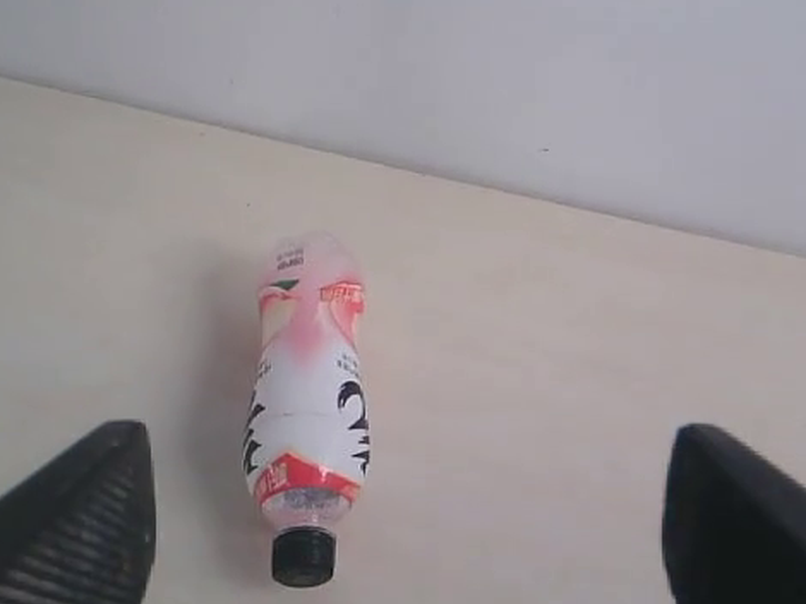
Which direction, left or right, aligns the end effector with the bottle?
left
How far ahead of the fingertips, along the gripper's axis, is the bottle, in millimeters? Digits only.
286
